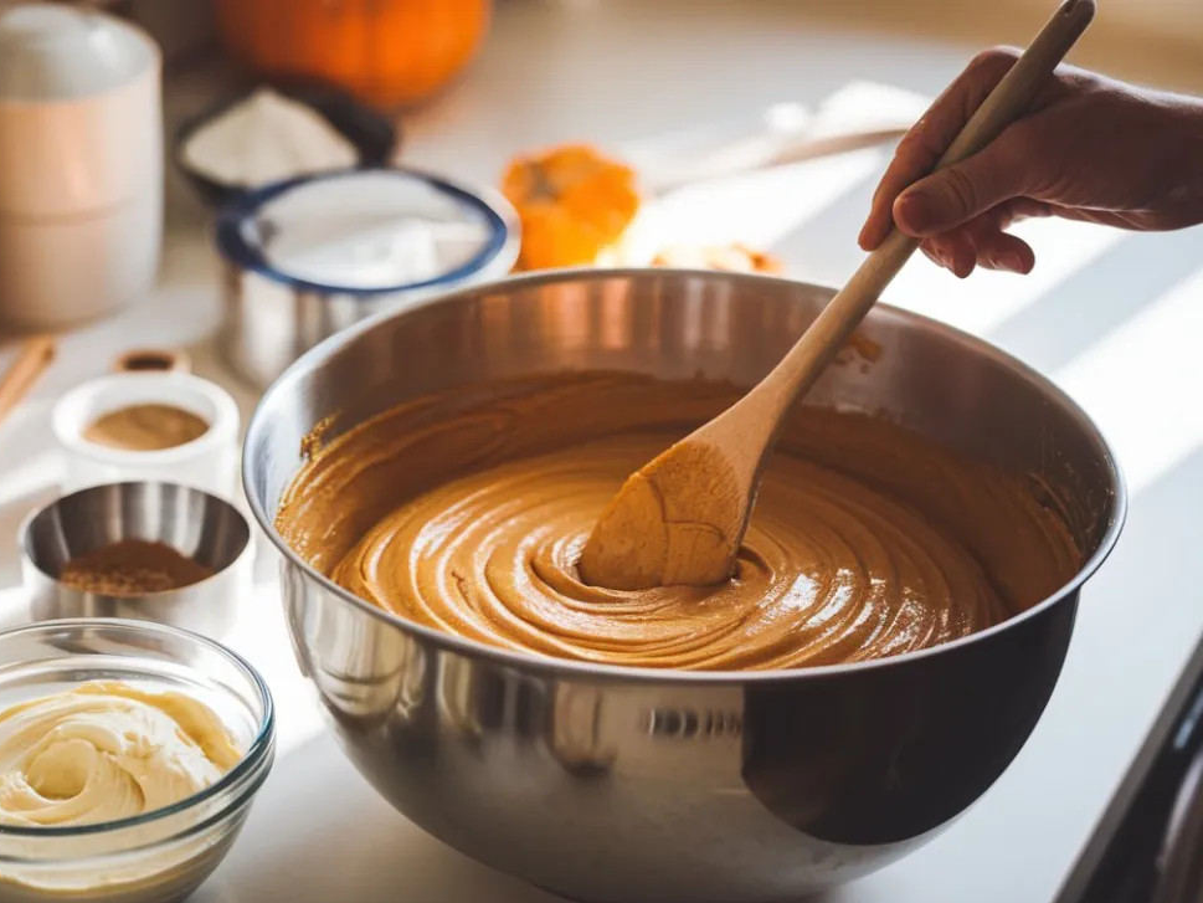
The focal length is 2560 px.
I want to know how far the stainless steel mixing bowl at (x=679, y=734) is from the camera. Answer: 77.4 cm.
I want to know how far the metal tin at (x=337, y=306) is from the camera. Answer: 113.2 cm.
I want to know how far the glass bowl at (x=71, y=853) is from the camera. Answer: 82.2 cm.
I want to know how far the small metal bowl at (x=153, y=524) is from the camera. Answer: 100.9 cm.
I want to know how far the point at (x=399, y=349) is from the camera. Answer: 96.2 cm.
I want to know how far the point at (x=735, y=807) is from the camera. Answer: 78.9 cm.
